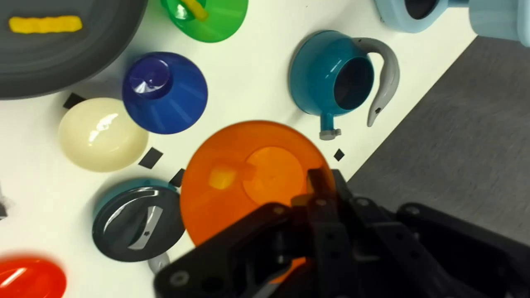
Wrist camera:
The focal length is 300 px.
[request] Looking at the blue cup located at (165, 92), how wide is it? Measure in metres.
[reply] It's about 0.077 m across.
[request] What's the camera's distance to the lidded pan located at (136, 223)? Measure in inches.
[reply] Close to 15.6 in.
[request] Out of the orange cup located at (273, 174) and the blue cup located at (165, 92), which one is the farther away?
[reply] The blue cup is more distant.
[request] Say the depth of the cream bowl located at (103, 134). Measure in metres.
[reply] Looks like 0.329 m.
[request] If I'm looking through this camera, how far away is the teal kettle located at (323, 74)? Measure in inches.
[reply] Roughly 16.2 in from the viewpoint.
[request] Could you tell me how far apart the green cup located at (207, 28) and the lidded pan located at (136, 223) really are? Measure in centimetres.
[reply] About 26.4 cm apart.
